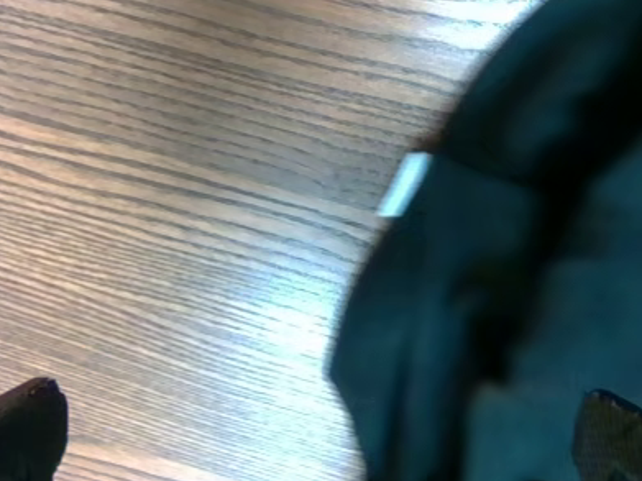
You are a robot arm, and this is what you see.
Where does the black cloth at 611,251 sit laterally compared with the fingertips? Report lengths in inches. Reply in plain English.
The lateral offset of the black cloth at 611,251 from the gripper fingertips is 4.0 in to the right.
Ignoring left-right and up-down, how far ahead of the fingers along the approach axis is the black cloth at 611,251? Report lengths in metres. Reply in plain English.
Along the gripper's pointing direction, the black cloth at 611,251 lies ahead of the fingertips by 0.093 m.
